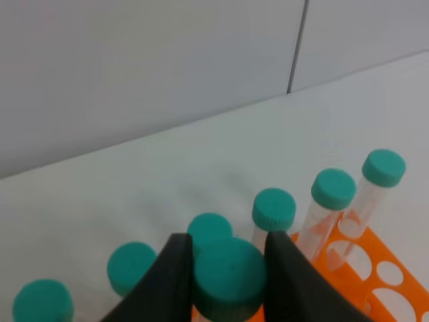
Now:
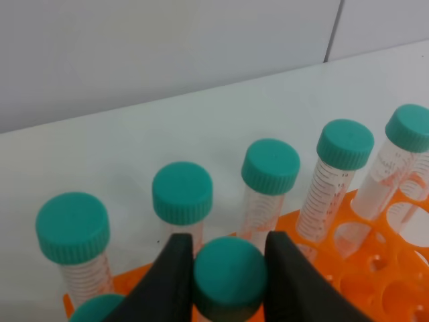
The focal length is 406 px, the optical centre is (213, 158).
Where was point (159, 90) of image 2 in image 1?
[133, 128]
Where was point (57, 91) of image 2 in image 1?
[37, 138]
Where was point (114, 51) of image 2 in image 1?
[88, 99]
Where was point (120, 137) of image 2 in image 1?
[97, 178]
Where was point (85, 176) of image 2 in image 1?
[64, 219]
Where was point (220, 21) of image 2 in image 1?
[187, 63]
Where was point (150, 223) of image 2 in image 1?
hidden
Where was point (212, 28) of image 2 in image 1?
[179, 71]
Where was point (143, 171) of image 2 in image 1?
[118, 211]
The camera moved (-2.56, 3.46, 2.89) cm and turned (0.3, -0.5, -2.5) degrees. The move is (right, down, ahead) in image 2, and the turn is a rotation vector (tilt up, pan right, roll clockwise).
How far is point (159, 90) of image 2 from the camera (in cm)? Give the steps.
Match in image 1: (133, 128)
Lens distortion: small
Without the rotation = (133, 128) rotated by (-0.3, 0.5, 2.5) degrees = (138, 127)
Disparity in y = 127 − 90 = 37 px
Pixels from centre = 127 − 158 = -31 px
Depth = (focal length × move down − pixels from centre × move ahead) ÷ disparity = (406 × 3.46 − (-31) × 2.89) ÷ 37 = (1404.76 − (-89.59)) ÷ 37 = 1494.35 ÷ 37 = 40.4 cm
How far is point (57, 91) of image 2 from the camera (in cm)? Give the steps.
Match in image 1: (37, 138)
Lens distortion: small
Without the rotation = (37, 138) rotated by (-0.3, 0.5, 2.5) degrees = (42, 133)
Disparity in y = 133 − 91 = 42 px
Pixels from centre = 133 − 158 = -25 px
Depth = (focal length × move down − pixels from centre × move ahead) ÷ disparity = (406 × 3.46 − (-25) × 2.89) ÷ 42 = (1404.76 − (-72.25)) ÷ 42 = 1477.01 ÷ 42 = 35.2 cm
